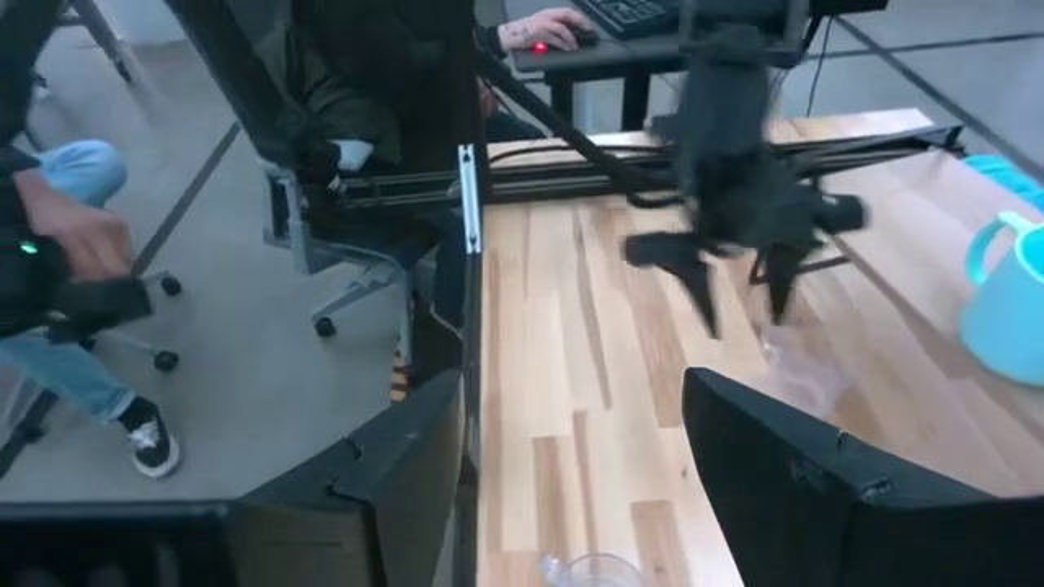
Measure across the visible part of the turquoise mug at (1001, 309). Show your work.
True size ≈ 12.2 cm
Edge pixels: (1001, 212), (1001, 374)
Apparent size = 374 − 212 = 162 px
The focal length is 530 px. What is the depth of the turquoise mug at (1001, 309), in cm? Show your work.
Distance = focal length × true size / apparent size = 530 × 12.2 / 162 = 39.9 cm
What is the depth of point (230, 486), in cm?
143.5
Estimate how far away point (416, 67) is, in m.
1.153
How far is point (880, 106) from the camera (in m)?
2.608
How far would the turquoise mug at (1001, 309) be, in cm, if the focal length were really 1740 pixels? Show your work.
Distance = focal length × true size / apparent size = 1740 × 12.2 / 162 = 131.0 cm
